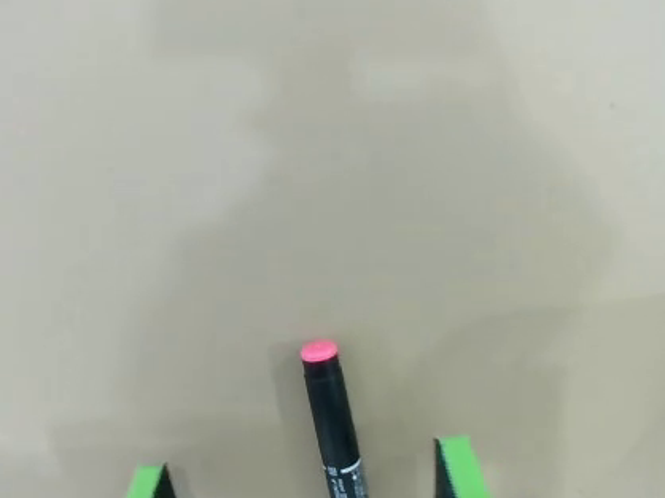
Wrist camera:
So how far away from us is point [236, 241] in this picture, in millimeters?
140 millimeters
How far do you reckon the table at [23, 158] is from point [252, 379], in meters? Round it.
0.08 meters
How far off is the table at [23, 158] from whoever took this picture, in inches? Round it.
5 inches
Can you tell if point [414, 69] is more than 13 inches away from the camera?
No
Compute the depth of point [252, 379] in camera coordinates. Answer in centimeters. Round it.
15 centimeters
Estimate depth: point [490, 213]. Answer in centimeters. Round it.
14 centimeters
